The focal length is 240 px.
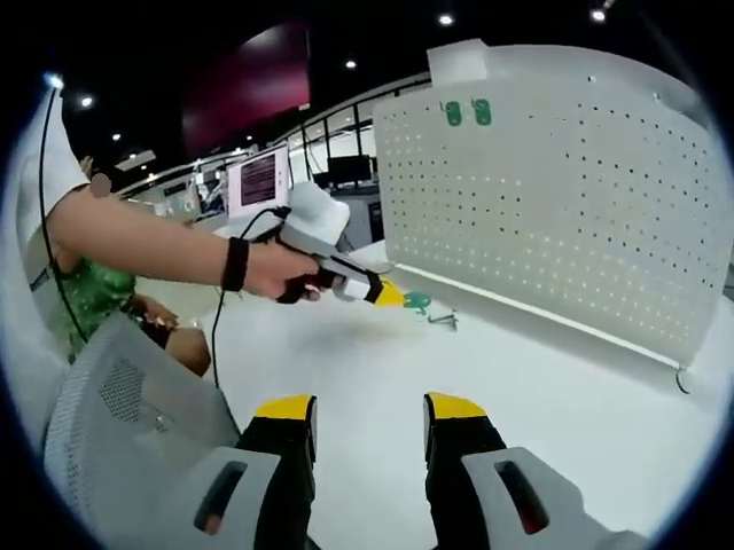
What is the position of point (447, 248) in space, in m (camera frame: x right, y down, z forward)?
(0.144, -0.067, 0.434)

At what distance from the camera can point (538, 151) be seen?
24.0cm

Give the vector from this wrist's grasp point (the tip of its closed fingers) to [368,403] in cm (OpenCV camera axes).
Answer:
(-1.3, 7.6, 11.4)

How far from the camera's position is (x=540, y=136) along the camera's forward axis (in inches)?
8.90

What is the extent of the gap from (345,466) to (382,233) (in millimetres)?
2286

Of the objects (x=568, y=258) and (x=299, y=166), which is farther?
(x=299, y=166)

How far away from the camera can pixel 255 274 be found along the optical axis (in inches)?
10.00

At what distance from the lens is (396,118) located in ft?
1.270

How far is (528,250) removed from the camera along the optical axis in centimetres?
31.6

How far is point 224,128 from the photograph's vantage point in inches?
21.54

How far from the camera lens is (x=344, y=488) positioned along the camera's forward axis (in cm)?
15.4

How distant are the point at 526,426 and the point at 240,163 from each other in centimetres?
104.4

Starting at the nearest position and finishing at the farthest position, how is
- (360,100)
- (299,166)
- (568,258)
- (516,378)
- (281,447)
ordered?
(281,447)
(516,378)
(568,258)
(360,100)
(299,166)

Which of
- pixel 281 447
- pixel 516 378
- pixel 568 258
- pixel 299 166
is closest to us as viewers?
pixel 281 447

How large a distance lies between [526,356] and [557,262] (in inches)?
5.87

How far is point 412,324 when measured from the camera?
1.187 feet

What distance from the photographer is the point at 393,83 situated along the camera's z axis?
2.959 meters

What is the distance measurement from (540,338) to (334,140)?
539.9 cm

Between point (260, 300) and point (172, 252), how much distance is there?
29.8cm

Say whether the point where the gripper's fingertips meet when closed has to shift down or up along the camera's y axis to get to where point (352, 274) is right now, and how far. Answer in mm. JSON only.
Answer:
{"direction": "up", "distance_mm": 67}

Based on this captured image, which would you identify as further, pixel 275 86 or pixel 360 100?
pixel 360 100

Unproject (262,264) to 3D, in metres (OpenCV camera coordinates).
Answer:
(-0.122, -0.022, 0.252)

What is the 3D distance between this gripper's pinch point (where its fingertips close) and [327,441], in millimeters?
136

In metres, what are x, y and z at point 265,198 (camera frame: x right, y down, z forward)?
(-0.354, -0.287, 0.726)

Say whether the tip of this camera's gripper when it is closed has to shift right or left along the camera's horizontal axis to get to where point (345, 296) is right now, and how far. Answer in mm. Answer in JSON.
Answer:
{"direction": "left", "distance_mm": 41}

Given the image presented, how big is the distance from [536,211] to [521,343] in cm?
19.2

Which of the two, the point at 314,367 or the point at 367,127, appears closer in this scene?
the point at 314,367
